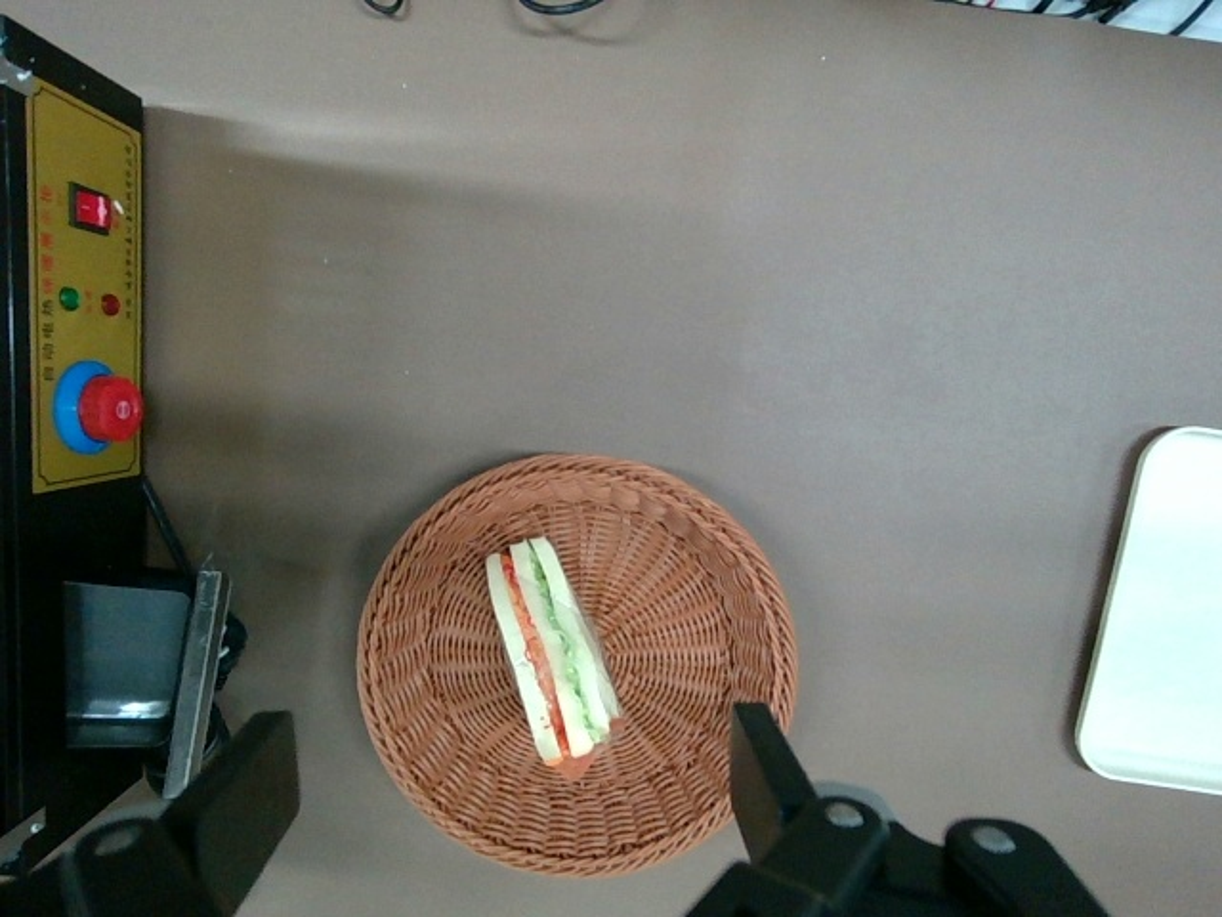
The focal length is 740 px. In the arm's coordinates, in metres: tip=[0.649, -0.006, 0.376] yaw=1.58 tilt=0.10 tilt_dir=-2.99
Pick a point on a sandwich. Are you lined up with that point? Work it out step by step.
Sandwich: pixel (550, 652)
Spot straight below the gripper: (603, 508)
Error right in the picture ≈ -0.032 m
Error up in the picture ≈ -0.079 m
Picture right, in the arm's axes = (cos(yaw), sin(yaw)) = (cos(1.58), sin(1.58)) = (-0.009, 1.000)
Picture up, in the arm's axes = (-sin(yaw), cos(yaw)) = (-1.000, -0.009)
Move = error right × picture right + error up × picture up = -0.032 × (-0.009, 1.000) + (-0.079) × (-1.000, -0.009) = (0.079, -0.031) m
New position = tip + move = (0.649, -0.006) + (0.079, -0.031) = (0.728, -0.037) m
Length of the move = √(0.079² + (-0.031)²) = 0.085 m
Lined up (within 0.02 m)? 0.085 ≥ 0.02, so no
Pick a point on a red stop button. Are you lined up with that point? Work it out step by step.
Red stop button: pixel (96, 405)
Spot straight below the gripper: (603, 508)
Error right in the picture ≈ -0.306 m
Error up in the picture ≈ 0.075 m
Picture right, in the arm's axes = (cos(yaw), sin(yaw)) = (cos(1.58), sin(1.58)) = (-0.009, 1.000)
Picture up, in the arm's axes = (-sin(yaw), cos(yaw)) = (-1.000, -0.009)
Move = error right × picture right + error up × picture up = -0.306 × (-0.009, 1.000) + 0.075 × (-1.000, -0.009) = (-0.072, -0.307) m
New position = tip + move = (0.649, -0.006) + (-0.072, -0.307) = (0.577, -0.313) m
Length of the move = √((-0.072)² + (-0.307)²) = 0.315 m
Lined up (within 0.02 m)? 0.315 ≥ 0.02, so no
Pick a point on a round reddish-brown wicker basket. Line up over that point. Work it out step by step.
Round reddish-brown wicker basket: pixel (707, 575)
Spot straight below the gripper: (603, 508)
Error right in the picture ≈ 0.072 m
Error up in the picture ≈ -0.051 m
Picture right, in the arm's axes = (cos(yaw), sin(yaw)) = (cos(1.58), sin(1.58)) = (-0.009, 1.000)
Picture up, in the arm's axes = (-sin(yaw), cos(yaw)) = (-1.000, -0.009)
Move = error right × picture right + error up × picture up = 0.072 × (-0.009, 1.000) + (-0.051) × (-1.000, -0.009) = (0.050, 0.072) m
New position = tip + move = (0.649, -0.006) + (0.050, 0.072) = (0.699, 0.066) m
Length of the move = √(0.050² + 0.072²) = 0.088 m
Already lined up (within 0.02 m)? 0.088 ≥ 0.02, so no
